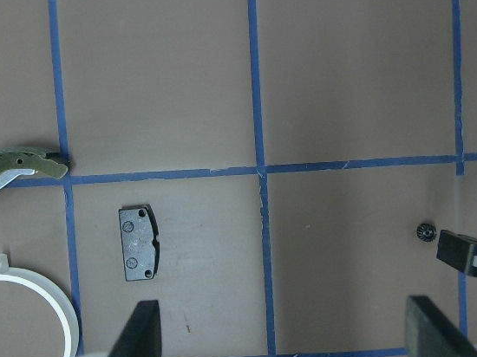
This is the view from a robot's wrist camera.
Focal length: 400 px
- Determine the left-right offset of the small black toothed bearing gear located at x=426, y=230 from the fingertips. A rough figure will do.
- My estimate is 20 centimeters right.
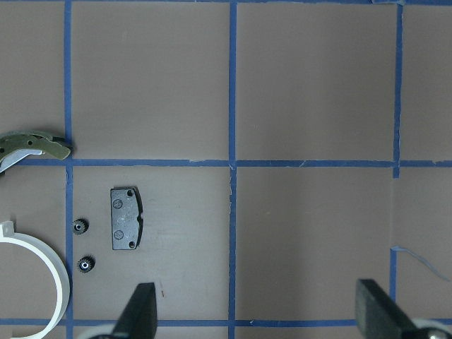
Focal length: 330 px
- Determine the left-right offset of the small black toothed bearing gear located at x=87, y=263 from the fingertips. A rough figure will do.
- My estimate is 22 centimeters left.
